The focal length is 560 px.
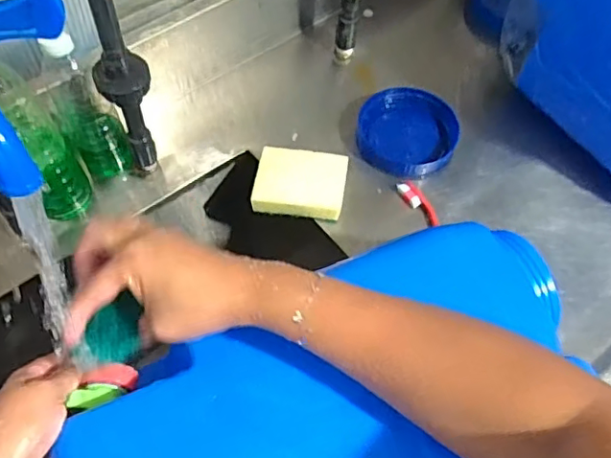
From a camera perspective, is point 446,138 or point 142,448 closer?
point 142,448

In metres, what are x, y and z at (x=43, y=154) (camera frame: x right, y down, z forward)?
(-0.264, -0.072, 0.580)

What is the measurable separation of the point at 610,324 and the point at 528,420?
0.378 meters

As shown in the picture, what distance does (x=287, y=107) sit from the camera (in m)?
0.756

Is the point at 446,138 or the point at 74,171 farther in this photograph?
the point at 446,138

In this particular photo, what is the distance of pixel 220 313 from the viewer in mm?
365

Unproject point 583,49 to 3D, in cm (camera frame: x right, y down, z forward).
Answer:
(30.2, -19.2, 64.0)

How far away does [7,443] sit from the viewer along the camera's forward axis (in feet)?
1.132

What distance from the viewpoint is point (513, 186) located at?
0.703m

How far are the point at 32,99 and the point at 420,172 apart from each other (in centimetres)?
42.8

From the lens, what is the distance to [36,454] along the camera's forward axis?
0.361m

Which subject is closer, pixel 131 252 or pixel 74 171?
pixel 131 252

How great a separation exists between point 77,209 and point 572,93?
0.583m

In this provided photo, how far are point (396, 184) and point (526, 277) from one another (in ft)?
0.818

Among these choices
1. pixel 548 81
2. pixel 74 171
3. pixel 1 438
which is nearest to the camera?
pixel 1 438

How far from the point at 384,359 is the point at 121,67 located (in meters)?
0.379

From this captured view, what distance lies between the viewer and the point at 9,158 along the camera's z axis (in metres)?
0.262

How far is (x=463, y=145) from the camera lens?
29.65 inches

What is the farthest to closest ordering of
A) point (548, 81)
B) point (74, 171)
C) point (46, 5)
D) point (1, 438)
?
1. point (548, 81)
2. point (74, 171)
3. point (1, 438)
4. point (46, 5)

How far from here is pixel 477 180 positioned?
70.1 cm

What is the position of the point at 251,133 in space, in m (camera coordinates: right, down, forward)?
(-0.068, -0.116, 0.727)

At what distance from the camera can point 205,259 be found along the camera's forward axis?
37.4 cm

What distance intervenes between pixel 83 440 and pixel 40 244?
5.87 inches
